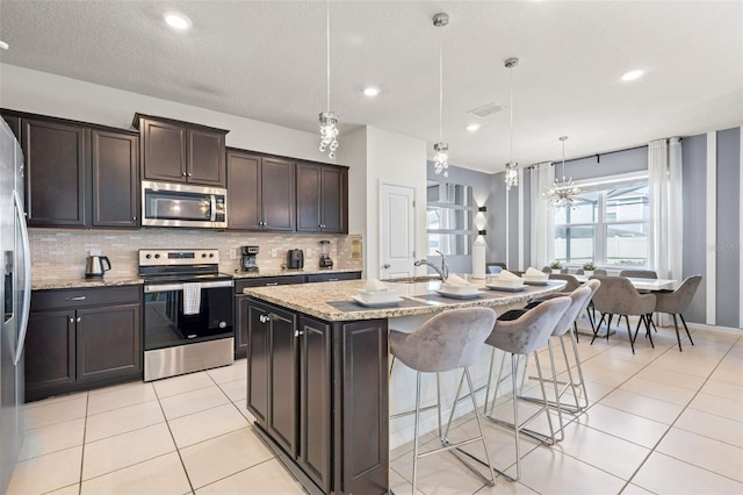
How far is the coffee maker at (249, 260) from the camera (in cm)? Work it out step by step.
Opposite edges: (249, 245), (249, 272)
True size: about 32.6 cm
Size in the image = 272 - 245 = 27 px
Focal length: about 350 px
Distance = focal length * true size / size in the image = 350 * 32.6 / 27 = 422.6 cm
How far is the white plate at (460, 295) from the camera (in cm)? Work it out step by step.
Opposite edges: (438, 294), (483, 295)
True size: about 26.8 cm
Size in the image = sqrt((483 - 438)^2 + (295 - 294)^2) = 45 px
Distance = focal length * true size / size in the image = 350 * 26.8 / 45 = 208.4 cm
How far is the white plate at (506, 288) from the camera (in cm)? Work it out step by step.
Opposite edges: (485, 287), (526, 287)
True size: about 29.0 cm
Size in the image = 526 - 485 = 41 px
Distance = focal length * true size / size in the image = 350 * 29.0 / 41 = 247.6 cm
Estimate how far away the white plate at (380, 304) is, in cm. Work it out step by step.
Opposite edges: (352, 300), (400, 303)
True size: about 24.6 cm
Size in the image = sqrt((400 - 352)^2 + (303 - 300)^2) = 48 px
Distance = focal length * true size / size in the image = 350 * 24.6 / 48 = 179.4 cm
